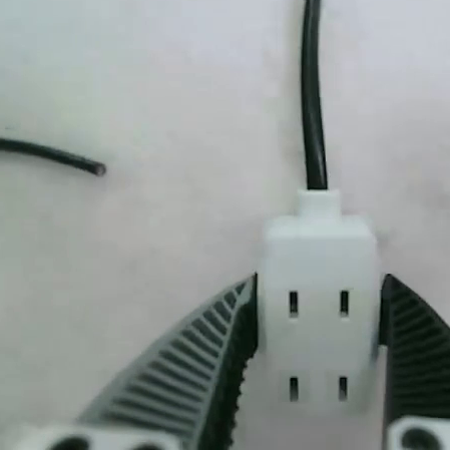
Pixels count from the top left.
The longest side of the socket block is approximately 5.2 centimeters.
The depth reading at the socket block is 10.7 centimeters.
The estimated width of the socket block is 2.8 centimeters.
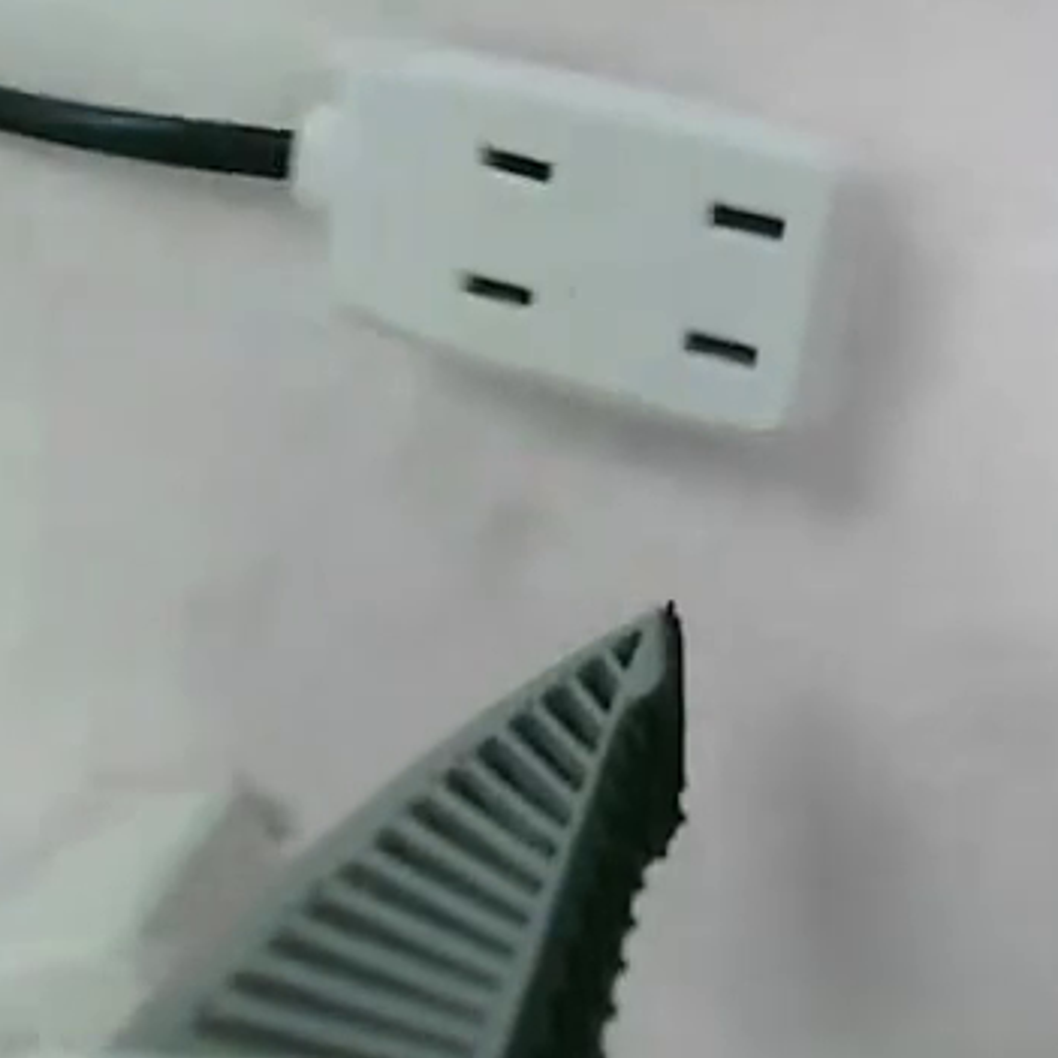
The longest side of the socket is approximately 5.0 centimeters.
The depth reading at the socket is 12.7 centimeters.
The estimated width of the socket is 2.8 centimeters.
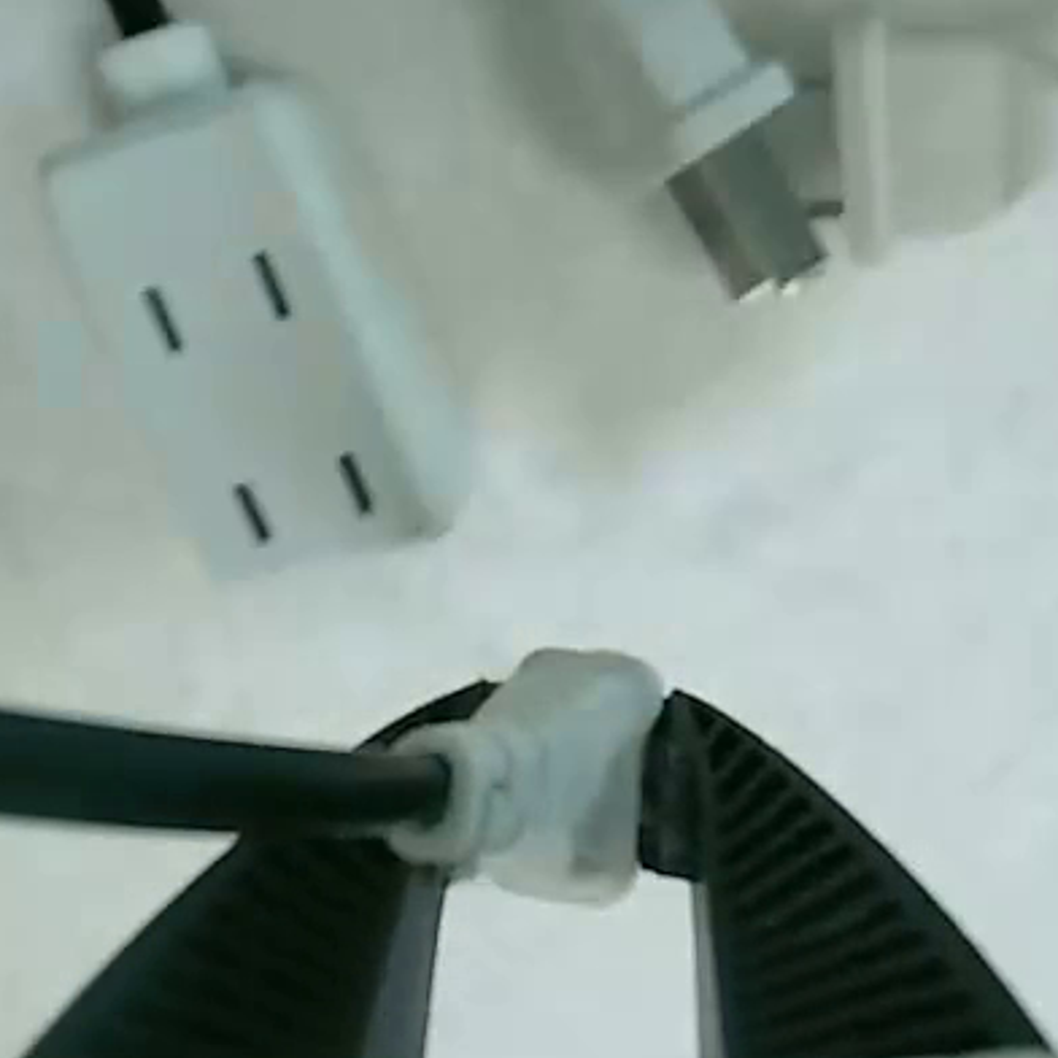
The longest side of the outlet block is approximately 5.7 centimeters.
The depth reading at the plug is 11.9 centimeters.
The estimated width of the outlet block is 2.7 centimeters.
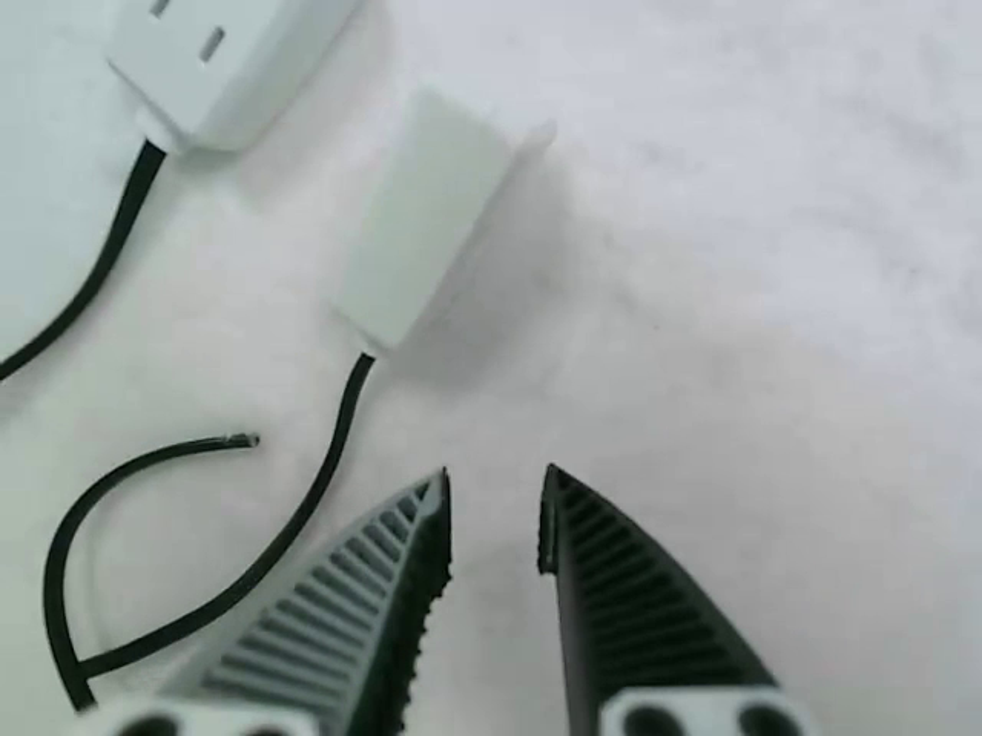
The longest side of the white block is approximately 4.7 centimeters.
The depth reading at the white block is 13.4 centimeters.
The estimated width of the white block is 2.0 centimeters.
